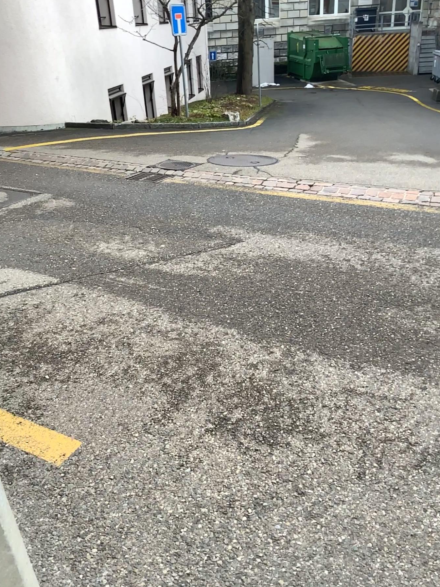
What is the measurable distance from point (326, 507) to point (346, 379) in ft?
2.71

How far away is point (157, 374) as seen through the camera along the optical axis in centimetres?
270

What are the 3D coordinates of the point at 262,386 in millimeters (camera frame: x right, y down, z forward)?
(214, 466, 2599)

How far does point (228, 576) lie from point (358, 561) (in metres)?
0.44

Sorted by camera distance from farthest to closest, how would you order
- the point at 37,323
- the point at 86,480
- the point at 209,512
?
the point at 37,323 → the point at 86,480 → the point at 209,512

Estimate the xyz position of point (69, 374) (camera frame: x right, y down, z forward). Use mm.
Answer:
(-785, 423, 2707)

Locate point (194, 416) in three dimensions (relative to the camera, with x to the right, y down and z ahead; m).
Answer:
(-0.12, 0.57, 2.41)

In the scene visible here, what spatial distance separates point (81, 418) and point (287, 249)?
2.35 m

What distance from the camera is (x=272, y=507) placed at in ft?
6.37

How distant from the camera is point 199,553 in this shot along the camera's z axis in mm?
1772

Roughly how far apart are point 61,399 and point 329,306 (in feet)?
5.70

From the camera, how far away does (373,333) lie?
9.99 ft

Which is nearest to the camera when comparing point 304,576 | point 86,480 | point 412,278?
point 304,576

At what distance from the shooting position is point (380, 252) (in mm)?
4133

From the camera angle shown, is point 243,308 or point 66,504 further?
point 243,308

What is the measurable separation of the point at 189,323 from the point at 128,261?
43.0 inches

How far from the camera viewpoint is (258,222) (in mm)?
4774

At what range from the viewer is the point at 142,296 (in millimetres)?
3507

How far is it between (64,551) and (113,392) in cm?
90

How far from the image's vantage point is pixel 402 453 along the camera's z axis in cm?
218

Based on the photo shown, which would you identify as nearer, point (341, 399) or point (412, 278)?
point (341, 399)

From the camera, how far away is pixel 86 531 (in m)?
1.84

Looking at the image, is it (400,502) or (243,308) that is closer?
(400,502)
